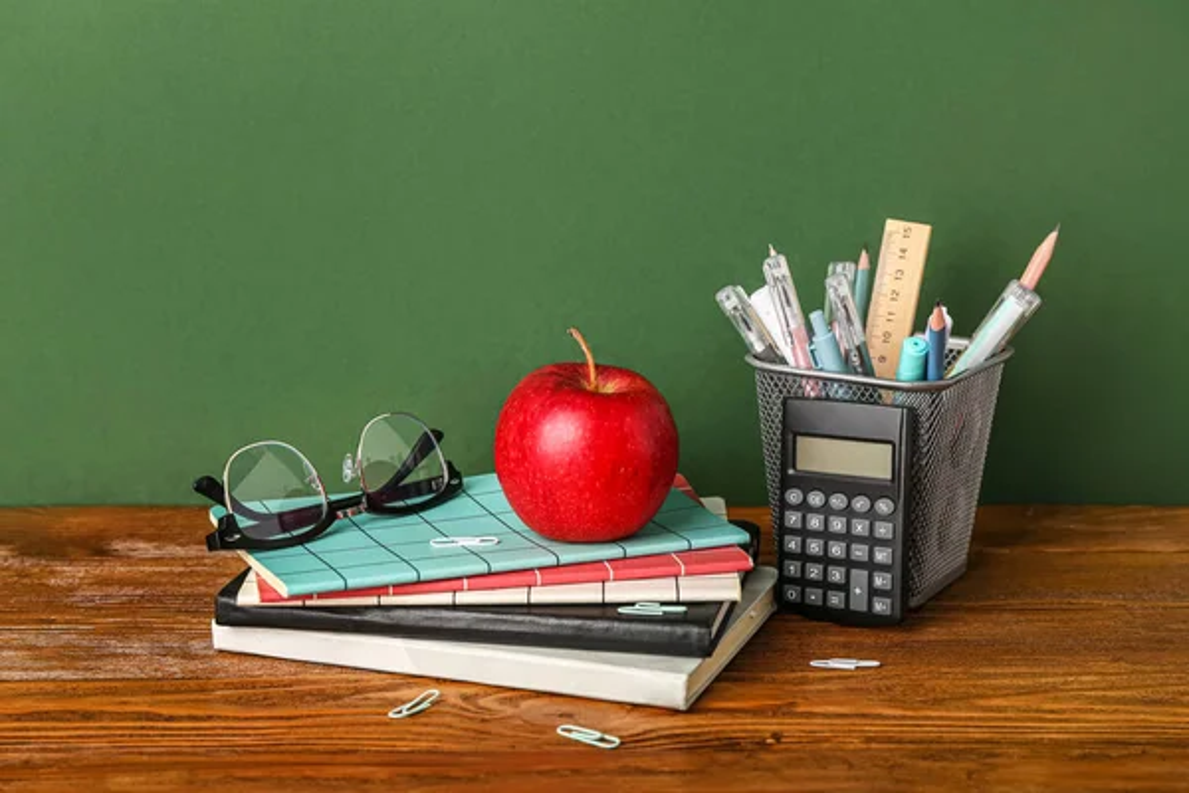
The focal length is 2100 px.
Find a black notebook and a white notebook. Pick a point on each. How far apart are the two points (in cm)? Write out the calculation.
Black notebook: at (500, 623), depth ≈ 85.6 cm
White notebook: at (524, 659), depth ≈ 84.3 cm
Offset across the image ≈ 1.6 cm
Depth offset = 85.6 - 84.3 = 1.3 cm
Distance = √(offset across the image² + depth offset²) = √(1.6² + 1.3²) = 2.1 cm
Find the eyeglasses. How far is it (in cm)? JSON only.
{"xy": [300, 492], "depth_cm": 93.4}
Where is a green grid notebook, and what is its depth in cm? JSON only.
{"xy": [466, 518], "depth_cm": 94.4}
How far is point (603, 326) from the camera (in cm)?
105.8
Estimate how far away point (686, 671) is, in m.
0.827
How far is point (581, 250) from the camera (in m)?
1.051
